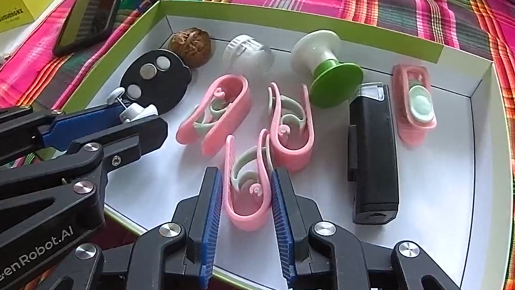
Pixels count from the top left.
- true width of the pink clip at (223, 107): 24mm
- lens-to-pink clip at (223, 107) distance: 159mm
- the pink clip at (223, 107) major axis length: 41mm
